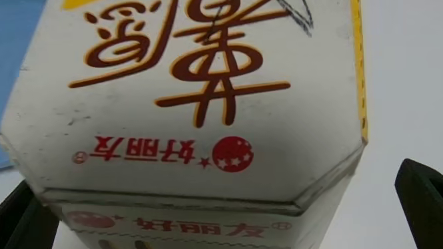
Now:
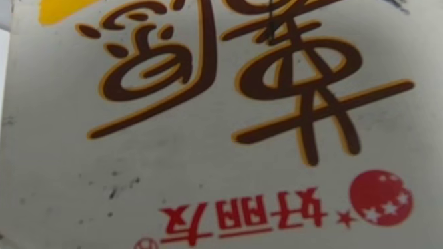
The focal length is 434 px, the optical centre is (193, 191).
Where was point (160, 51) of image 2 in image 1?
moved
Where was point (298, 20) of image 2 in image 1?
moved
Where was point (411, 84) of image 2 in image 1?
moved
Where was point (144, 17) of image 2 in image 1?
moved
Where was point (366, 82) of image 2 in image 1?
moved
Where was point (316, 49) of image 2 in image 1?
moved
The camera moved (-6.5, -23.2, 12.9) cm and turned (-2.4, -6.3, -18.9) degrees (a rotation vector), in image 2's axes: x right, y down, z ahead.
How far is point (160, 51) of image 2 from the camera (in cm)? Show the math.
Same point in image 1: it moved, so can't triangulate
Estimated depth: about 6.2 cm
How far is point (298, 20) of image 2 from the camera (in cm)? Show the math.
Same point in image 1: it moved, so can't triangulate
Estimated depth: about 6.2 cm
